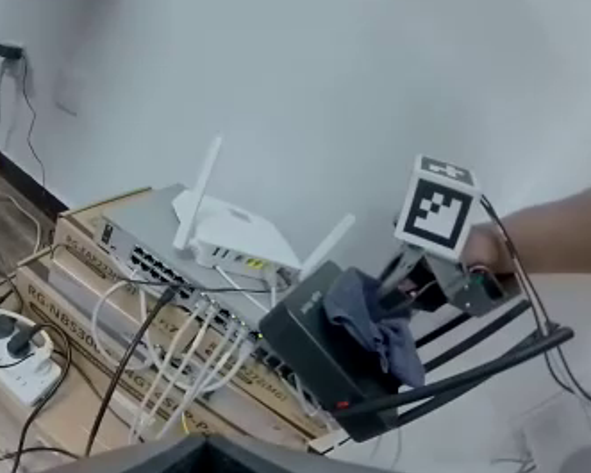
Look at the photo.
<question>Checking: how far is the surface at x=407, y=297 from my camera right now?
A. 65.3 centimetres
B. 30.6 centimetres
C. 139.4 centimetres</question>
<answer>B.</answer>
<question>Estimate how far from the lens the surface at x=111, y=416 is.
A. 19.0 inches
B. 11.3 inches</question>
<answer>B.</answer>
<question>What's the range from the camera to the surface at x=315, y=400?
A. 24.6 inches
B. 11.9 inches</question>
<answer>B.</answer>
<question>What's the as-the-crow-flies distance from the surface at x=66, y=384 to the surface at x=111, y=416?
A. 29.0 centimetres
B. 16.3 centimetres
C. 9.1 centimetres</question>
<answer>C.</answer>
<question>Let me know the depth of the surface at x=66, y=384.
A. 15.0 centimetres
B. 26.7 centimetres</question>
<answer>B.</answer>
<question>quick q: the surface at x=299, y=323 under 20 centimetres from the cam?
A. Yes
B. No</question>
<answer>B.</answer>
